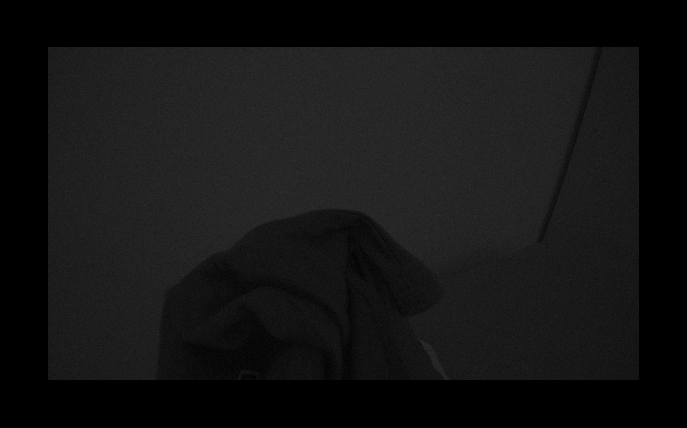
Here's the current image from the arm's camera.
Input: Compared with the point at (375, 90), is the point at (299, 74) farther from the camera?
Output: No.
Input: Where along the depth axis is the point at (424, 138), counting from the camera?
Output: 17.2 inches.
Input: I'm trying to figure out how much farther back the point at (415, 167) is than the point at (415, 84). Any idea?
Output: 2.6 inches.
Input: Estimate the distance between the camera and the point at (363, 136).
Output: 14.8 inches.
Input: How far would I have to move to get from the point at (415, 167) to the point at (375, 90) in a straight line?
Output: 6.5 inches.
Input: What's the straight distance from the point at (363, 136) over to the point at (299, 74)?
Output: 5.2 inches.
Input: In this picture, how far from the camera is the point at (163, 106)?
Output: 10.0 inches.
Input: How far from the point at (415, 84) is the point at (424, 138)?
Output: 3.9 inches.
